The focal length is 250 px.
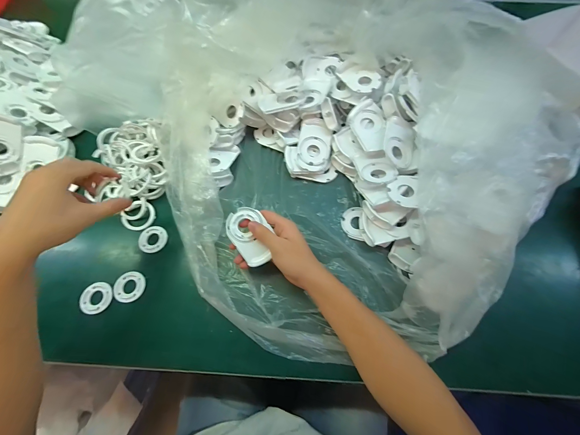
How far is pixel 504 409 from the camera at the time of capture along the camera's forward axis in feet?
2.355

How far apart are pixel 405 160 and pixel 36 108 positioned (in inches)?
26.96

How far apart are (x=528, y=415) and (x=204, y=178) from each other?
1.013 m

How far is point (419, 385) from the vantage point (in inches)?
11.08

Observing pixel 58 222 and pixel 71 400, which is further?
pixel 71 400

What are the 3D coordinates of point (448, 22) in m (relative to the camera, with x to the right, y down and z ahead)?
(0.238, -0.292, 0.374)

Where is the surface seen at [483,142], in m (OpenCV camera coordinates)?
(0.237, -0.092, 0.306)

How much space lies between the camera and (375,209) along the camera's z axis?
0.387 meters

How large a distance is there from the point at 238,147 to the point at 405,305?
0.381 meters

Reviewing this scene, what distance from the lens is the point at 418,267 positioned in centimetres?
33.4

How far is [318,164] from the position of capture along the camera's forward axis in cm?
44.2

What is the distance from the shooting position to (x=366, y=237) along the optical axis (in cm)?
39.4

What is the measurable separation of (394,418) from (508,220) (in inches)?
10.58

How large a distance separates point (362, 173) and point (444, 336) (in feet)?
0.816

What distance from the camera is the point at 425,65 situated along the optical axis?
1.380ft

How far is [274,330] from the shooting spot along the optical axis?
0.335 meters

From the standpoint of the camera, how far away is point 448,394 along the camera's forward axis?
0.280 m

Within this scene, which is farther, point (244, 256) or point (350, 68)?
point (350, 68)

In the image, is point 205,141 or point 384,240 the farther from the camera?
point 205,141

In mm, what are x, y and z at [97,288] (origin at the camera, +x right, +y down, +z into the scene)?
(-291, 107, 376)

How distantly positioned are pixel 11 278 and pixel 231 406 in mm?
391

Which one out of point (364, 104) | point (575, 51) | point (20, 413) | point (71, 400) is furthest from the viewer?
point (71, 400)

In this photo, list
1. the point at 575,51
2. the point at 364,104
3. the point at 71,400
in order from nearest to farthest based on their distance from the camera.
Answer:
the point at 364,104
the point at 575,51
the point at 71,400
